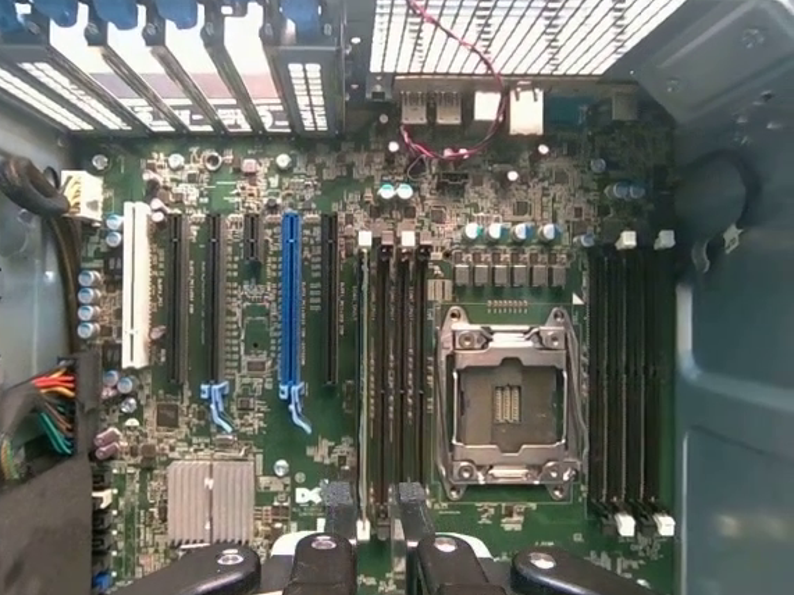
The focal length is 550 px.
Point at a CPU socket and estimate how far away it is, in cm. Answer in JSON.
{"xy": [508, 392], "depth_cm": 29.4}
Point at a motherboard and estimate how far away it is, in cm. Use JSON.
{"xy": [313, 313], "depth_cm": 29.7}
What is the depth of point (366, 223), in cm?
29.9
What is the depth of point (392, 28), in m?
0.217
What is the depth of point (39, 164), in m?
0.271
